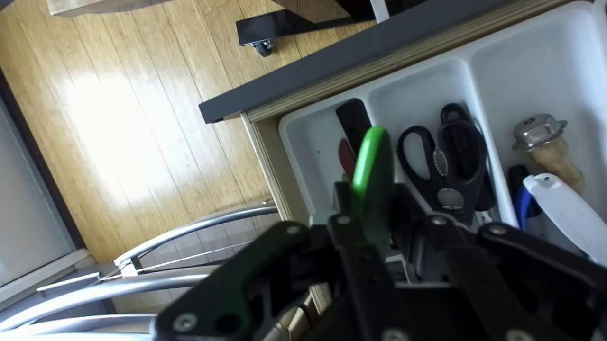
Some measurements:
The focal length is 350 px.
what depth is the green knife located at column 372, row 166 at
15.3 cm
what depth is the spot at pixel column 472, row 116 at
32.9 cm
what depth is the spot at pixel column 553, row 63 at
31.4 cm
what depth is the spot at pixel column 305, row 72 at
28.0 cm
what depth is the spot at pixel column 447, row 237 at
11.8 cm
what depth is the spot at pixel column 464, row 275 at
9.2 cm
